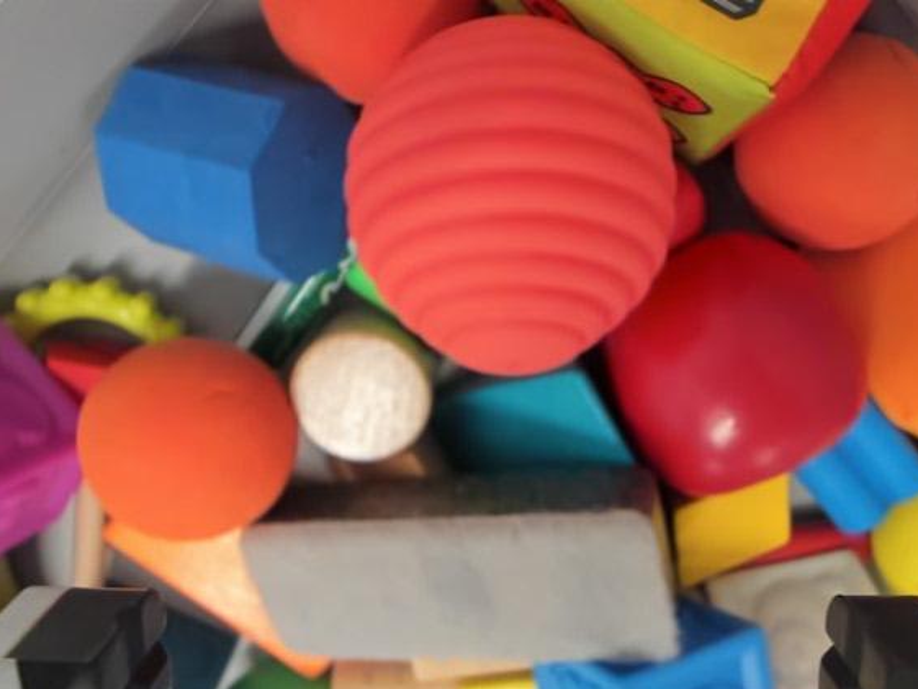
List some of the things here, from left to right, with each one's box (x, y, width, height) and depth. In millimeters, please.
- orange ball: [77, 339, 221, 199]; 222 mm
- blue toy brick: [95, 61, 260, 220]; 208 mm
- gray rectangular block: [244, 468, 433, 193]; 228 mm
- wooden cylinder: [290, 311, 142, 151]; 249 mm
- red ridged ball: [347, 16, 329, 359]; 168 mm
- blue toy brick: [432, 367, 203, 104]; 251 mm

